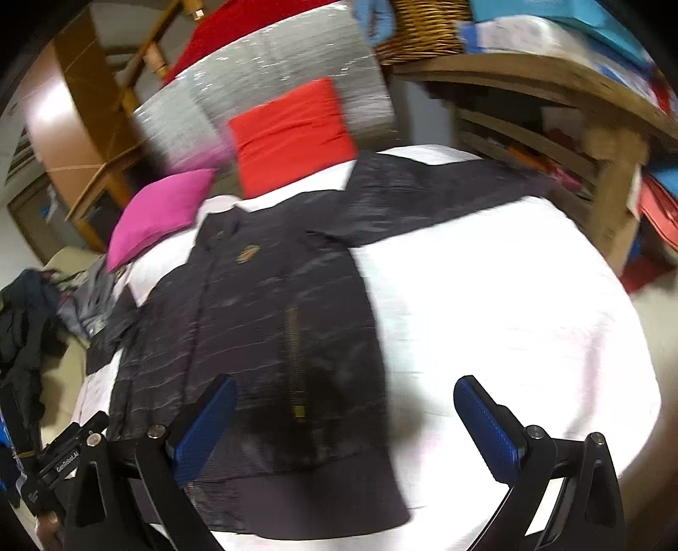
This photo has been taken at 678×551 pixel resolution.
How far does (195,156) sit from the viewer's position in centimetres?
82.5

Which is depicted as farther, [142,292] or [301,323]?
[142,292]

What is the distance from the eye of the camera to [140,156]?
0.743 metres

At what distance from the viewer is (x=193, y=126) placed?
726mm

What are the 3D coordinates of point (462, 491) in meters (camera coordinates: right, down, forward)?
(0.095, 0.155, 0.152)

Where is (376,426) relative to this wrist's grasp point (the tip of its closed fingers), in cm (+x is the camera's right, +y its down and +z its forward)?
(2.4, 6.2, 5.4)

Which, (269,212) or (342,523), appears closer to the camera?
(342,523)

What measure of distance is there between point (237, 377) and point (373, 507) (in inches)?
7.46

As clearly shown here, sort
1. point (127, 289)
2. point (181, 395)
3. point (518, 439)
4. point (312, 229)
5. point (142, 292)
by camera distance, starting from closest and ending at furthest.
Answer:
point (518, 439) → point (181, 395) → point (312, 229) → point (127, 289) → point (142, 292)

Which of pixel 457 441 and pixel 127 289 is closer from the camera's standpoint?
pixel 457 441

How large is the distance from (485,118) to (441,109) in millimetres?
244

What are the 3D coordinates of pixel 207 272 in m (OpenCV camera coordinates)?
(-0.274, -0.052, 0.470)

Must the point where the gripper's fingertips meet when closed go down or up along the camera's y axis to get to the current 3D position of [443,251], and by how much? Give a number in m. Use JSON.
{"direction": "up", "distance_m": 0.099}

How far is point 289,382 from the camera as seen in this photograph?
0.782 ft

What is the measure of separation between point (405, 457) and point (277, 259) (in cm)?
32.3

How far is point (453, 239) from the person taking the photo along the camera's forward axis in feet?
1.073

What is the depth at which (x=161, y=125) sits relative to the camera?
0.679 m

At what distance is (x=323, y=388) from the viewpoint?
22.4 centimetres

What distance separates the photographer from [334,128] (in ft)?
2.284

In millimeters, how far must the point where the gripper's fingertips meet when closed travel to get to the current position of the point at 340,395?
96

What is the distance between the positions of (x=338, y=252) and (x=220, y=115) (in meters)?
0.868

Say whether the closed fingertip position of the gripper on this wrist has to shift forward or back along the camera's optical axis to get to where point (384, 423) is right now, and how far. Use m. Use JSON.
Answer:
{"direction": "forward", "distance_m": 0.057}

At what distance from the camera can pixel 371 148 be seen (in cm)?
88.5

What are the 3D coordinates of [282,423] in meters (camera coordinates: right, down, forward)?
(-0.055, 0.112, 0.210)

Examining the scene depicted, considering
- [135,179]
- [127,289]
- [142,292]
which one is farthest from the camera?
[135,179]

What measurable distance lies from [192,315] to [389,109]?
0.918 meters

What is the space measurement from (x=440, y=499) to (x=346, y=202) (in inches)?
15.23
